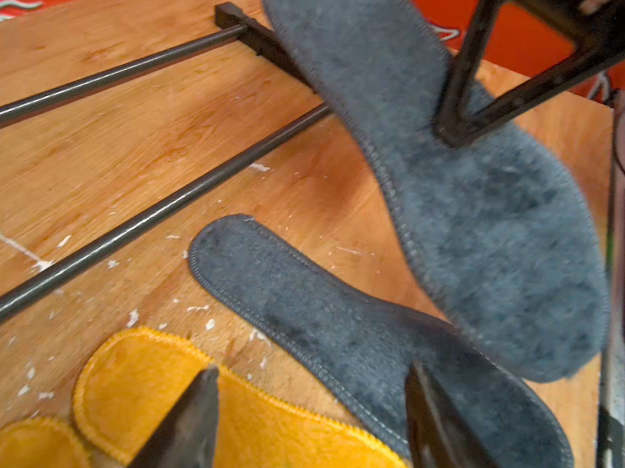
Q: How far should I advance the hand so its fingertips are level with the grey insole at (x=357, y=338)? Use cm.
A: Approx. 9.3 cm
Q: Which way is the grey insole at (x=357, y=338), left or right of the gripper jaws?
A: Right
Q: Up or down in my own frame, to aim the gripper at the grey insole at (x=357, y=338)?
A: Down
